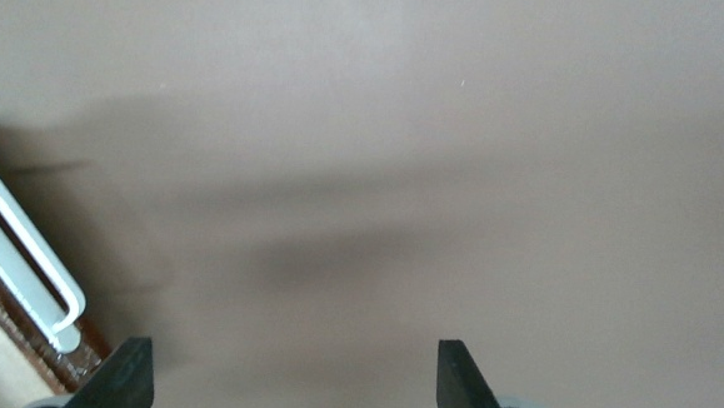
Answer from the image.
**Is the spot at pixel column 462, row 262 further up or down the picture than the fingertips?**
up

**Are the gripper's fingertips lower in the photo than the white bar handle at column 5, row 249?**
yes

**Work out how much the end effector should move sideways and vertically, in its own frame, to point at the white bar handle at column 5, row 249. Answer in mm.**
left by 296 mm, down by 77 mm

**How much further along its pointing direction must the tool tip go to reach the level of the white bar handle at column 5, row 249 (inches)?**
11.6 in

